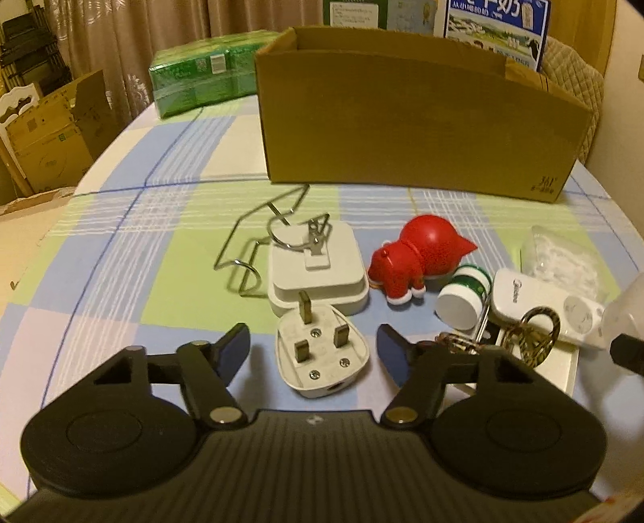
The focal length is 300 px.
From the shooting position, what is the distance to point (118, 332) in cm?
17.9

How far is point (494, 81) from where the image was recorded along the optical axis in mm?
182

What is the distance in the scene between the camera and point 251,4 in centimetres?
98.0

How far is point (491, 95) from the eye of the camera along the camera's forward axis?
0.193 metres

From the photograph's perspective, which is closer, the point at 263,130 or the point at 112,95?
the point at 263,130

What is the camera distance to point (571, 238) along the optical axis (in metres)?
0.236

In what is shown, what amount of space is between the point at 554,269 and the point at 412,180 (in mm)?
157

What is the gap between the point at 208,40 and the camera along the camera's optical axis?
48.7cm

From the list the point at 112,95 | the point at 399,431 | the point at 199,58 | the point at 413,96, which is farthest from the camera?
the point at 112,95

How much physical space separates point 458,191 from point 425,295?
0.143m

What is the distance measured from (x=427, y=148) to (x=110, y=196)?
0.346 metres

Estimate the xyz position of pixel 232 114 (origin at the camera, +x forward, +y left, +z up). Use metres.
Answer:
(0.411, 0.125, 0.217)

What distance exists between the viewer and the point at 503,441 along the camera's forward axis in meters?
0.044

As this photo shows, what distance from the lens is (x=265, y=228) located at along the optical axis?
24.7 centimetres

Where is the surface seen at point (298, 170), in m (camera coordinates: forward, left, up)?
(0.275, 0.015, 0.081)

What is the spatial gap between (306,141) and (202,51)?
0.324 m

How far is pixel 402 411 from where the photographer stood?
0.201 ft

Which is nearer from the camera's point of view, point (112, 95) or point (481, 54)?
point (481, 54)

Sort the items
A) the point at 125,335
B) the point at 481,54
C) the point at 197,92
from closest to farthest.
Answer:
the point at 125,335
the point at 481,54
the point at 197,92

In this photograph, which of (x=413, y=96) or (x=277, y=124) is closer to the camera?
(x=413, y=96)

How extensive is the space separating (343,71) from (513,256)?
0.686ft

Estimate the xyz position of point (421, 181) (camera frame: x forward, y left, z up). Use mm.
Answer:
(274, -104, 73)

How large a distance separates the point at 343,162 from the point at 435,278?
13.7 cm
